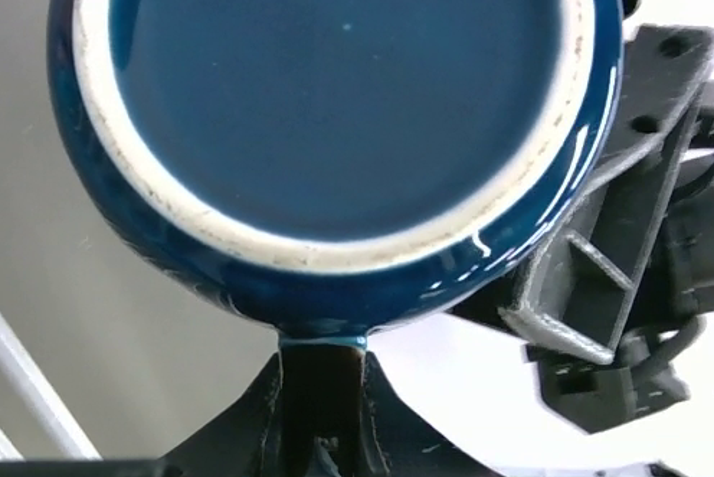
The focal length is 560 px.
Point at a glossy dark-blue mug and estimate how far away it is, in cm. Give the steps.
Pixel: (334, 136)
Edges: (65, 145), (600, 145)
Size in pixels = 600 - 65 = 535 px
Physical size ≈ 7.9 cm
Distance = focal length × physical size / size in pixels = 560 × 7.9 / 535 = 8.3 cm
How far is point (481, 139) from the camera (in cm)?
7.9
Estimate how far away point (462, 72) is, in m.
0.080
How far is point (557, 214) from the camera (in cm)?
8.3
